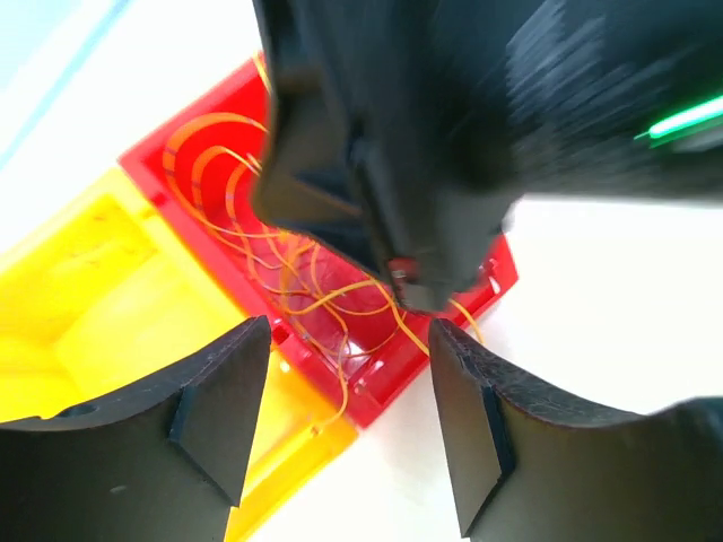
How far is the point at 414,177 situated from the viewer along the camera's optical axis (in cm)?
8.1

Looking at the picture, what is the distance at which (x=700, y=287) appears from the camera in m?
0.27

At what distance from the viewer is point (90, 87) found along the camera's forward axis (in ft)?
1.04

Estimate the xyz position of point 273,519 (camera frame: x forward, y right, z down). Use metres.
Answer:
(0.246, -0.051, 0.136)

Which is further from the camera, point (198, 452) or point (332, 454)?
point (332, 454)

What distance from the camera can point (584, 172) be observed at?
7.2 centimetres

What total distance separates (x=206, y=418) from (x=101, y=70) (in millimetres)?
330

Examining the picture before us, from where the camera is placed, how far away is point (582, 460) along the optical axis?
0.158ft

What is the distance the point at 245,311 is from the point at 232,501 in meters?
0.10

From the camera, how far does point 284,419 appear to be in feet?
0.84

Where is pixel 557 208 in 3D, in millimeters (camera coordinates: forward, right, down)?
(284, 124, -45)

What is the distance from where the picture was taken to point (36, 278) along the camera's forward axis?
221mm

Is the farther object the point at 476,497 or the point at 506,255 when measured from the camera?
the point at 506,255

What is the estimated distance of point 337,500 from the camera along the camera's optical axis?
0.812 ft

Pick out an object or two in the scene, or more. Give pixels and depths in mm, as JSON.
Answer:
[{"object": "red bin", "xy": [390, 390], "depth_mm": 226}]

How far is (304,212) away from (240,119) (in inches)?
4.38

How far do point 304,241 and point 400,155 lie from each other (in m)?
0.20

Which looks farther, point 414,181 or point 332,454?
point 332,454
